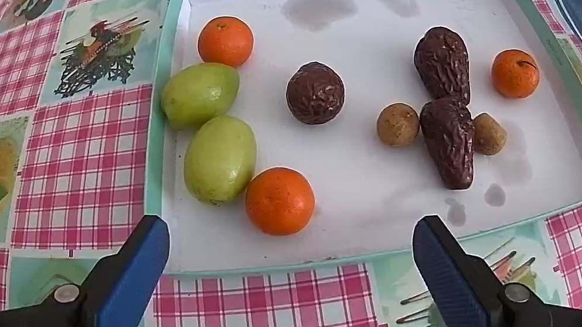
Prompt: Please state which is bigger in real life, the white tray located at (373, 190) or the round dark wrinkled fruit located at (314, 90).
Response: The white tray.

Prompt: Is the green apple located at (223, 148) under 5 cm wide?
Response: Yes.

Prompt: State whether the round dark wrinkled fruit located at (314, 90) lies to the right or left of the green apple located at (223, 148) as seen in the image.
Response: Right.

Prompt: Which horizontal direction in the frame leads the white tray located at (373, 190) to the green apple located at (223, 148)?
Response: Left.

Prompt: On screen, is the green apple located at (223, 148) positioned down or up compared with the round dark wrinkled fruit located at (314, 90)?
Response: Down.

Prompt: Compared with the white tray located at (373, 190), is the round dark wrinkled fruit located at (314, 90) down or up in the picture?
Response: Up.

